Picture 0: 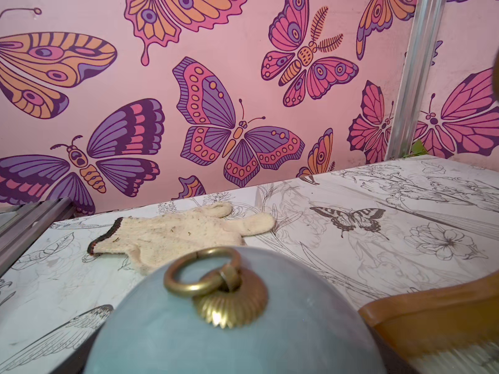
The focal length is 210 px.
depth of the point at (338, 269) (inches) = 8
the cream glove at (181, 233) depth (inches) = 10
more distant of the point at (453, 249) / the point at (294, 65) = point at (294, 65)
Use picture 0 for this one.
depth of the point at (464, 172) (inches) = 15
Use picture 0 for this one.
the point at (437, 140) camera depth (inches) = 19
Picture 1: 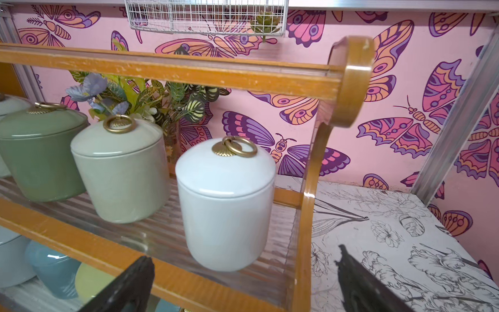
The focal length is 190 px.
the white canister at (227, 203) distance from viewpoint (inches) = 5
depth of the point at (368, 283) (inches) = 3
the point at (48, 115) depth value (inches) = 7
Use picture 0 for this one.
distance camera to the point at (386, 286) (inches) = 7
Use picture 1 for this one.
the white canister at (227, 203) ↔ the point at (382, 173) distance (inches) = 23
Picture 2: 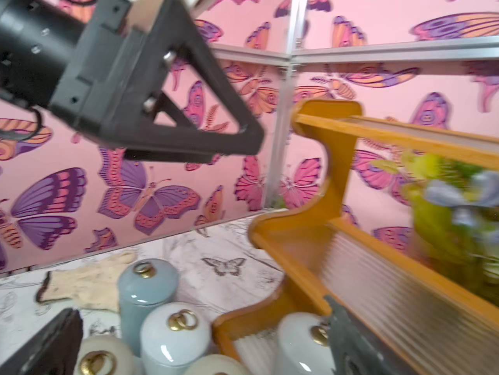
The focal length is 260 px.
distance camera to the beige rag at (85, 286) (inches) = 15
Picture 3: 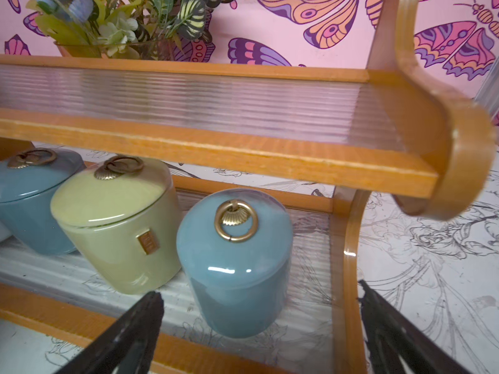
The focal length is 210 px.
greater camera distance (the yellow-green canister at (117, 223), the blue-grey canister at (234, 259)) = yellow-green canister
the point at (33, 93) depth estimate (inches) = 6
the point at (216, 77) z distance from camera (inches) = 7
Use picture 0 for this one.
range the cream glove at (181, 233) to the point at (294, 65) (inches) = 14
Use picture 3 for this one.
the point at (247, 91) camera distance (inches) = 6
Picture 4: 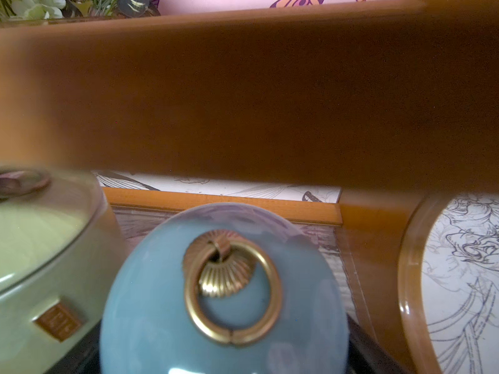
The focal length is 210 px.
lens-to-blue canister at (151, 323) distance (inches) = 2
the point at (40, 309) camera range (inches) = 3
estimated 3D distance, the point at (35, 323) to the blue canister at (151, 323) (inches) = 2
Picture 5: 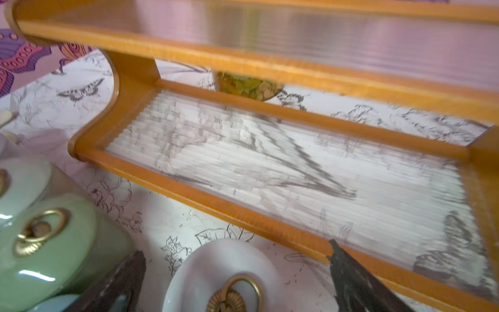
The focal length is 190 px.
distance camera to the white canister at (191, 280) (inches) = 5
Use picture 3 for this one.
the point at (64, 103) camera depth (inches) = 6
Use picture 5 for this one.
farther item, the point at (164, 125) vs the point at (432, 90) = point at (164, 125)
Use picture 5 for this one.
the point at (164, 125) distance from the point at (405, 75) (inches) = 12
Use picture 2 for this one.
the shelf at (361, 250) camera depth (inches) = 14
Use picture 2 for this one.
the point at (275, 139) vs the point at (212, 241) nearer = point at (212, 241)
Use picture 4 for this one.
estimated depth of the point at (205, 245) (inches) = 3
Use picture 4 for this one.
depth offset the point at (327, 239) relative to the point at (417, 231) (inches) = 4
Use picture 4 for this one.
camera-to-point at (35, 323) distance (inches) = 3
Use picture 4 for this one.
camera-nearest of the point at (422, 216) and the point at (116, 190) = point at (422, 216)
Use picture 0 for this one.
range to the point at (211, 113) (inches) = 15
